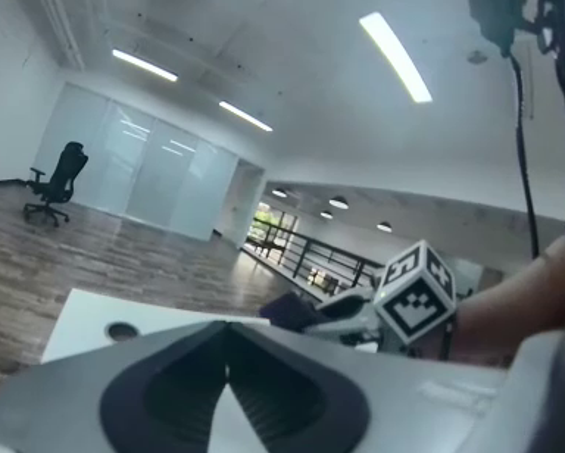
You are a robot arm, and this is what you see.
Which one is deeper in the image, the surface at <264, 108> or the surface at <377, 59>?
The surface at <264, 108>
Tell me the distance from the camera to the surface at <109, 40>. In feet, please.
Approx. 6.9 ft
what is distance of the surface at <103, 259> to the camera
In feet, please.
Approx. 5.8 ft
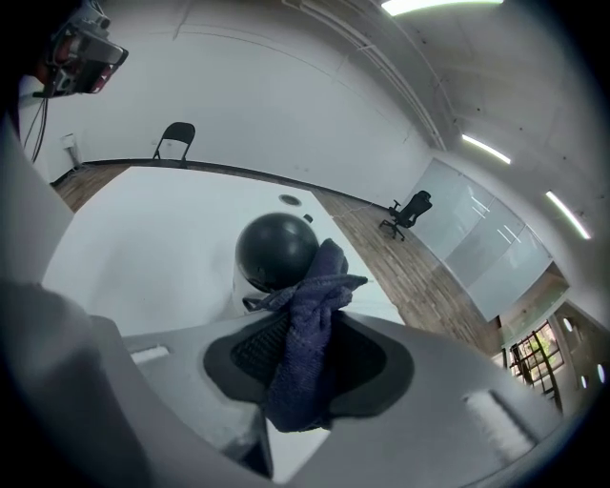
Which one is deeper in the image, the surface at <221, 269> or the surface at <290, 147>?
The surface at <290, 147>
Tell me the distance from the camera to the surface at <420, 178>. In feet, please.
Approx. 11.3 ft
what is distance of the surface at <348, 131> to the camera
In feet, please.
Approx. 7.6 ft
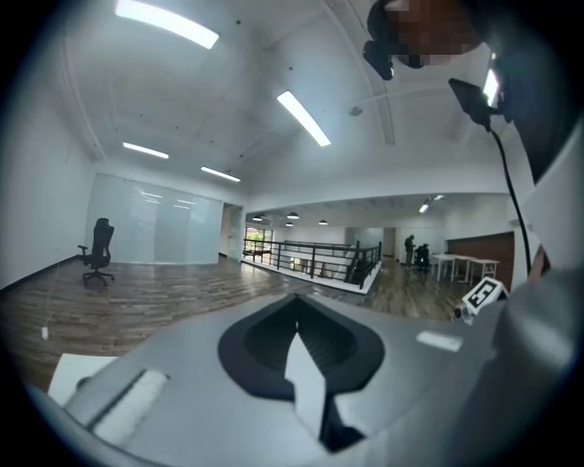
Which one is deeper in the image, the surface at <202, 118> or the surface at <243, 149>?
The surface at <243, 149>
Tell me the distance from the camera to the surface at <181, 246>. In feet, please.
Approx. 11.1 ft
what is distance of the surface at <401, 241> to the camera
In feet, please.
Approx. 15.6 ft
